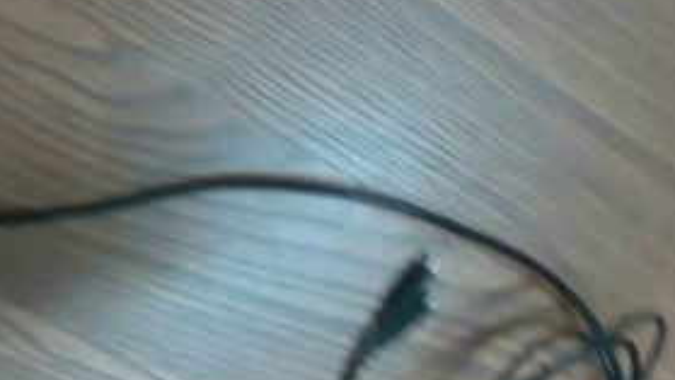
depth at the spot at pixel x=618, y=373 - 16.6 in
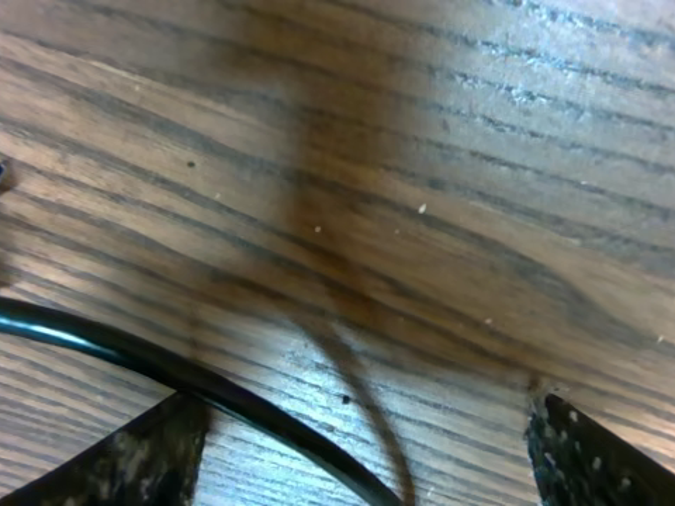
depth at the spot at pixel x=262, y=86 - 3.1 in
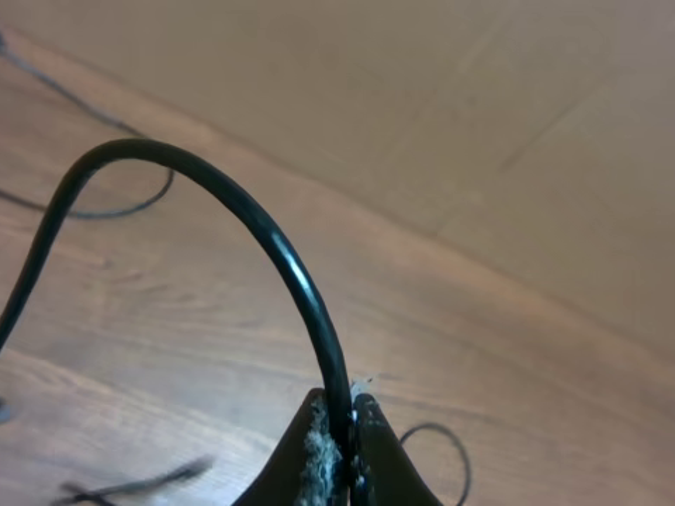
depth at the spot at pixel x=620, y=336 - 32.3 in
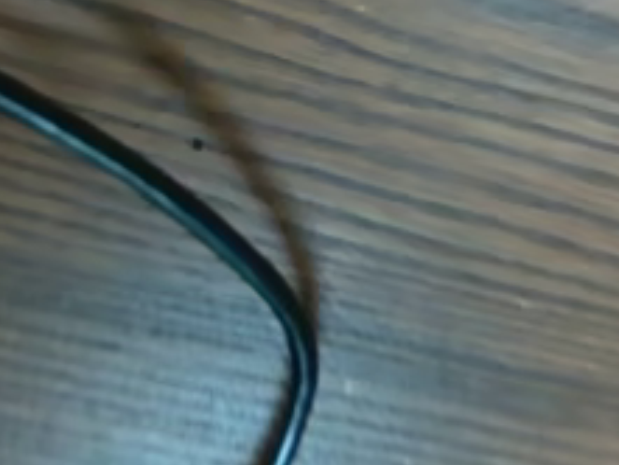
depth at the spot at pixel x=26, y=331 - 6.2 in
